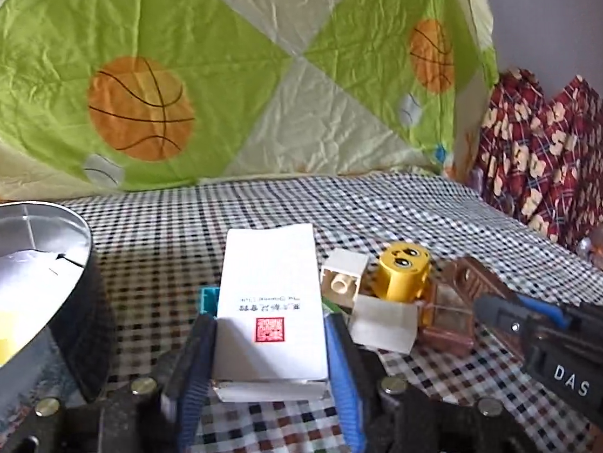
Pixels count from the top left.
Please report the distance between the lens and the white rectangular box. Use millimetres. 126 millimetres.
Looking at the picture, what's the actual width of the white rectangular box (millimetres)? 41 millimetres.
